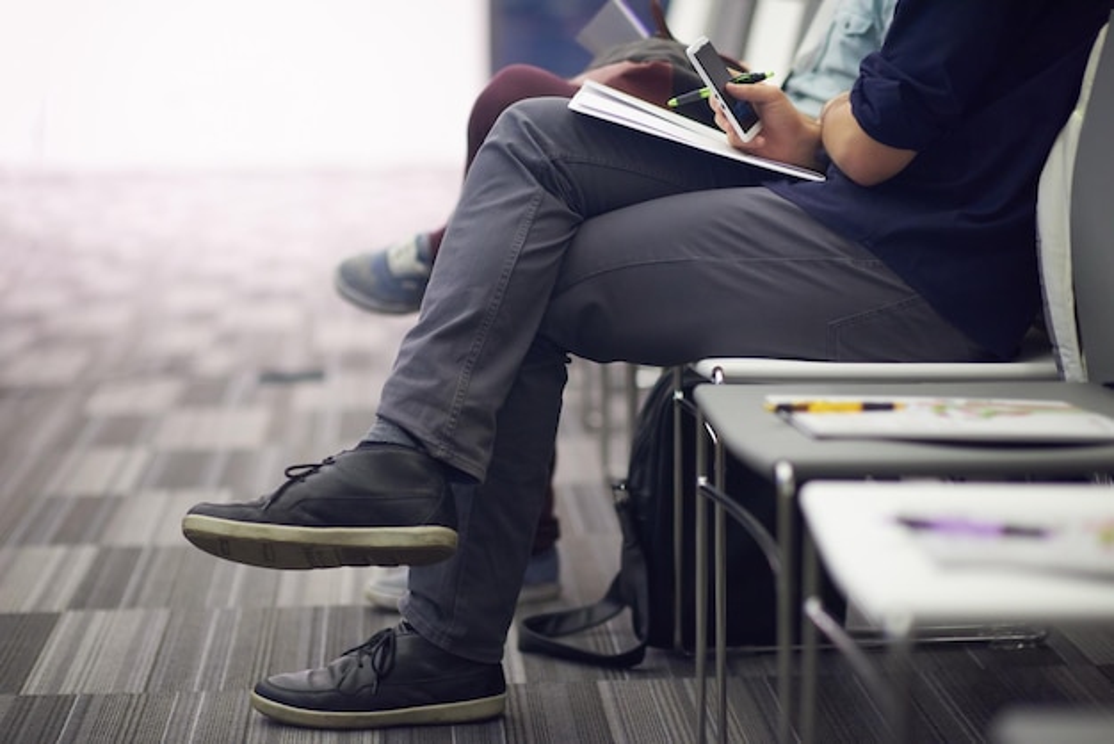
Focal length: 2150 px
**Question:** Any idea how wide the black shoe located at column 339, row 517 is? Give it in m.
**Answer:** 0.11 m

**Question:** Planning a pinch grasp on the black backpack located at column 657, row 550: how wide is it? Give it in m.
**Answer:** 0.28 m

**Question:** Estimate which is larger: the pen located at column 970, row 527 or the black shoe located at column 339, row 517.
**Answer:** The black shoe

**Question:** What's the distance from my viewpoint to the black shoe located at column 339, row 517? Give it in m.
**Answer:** 2.24 m

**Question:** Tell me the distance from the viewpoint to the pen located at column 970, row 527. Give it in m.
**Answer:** 1.66 m

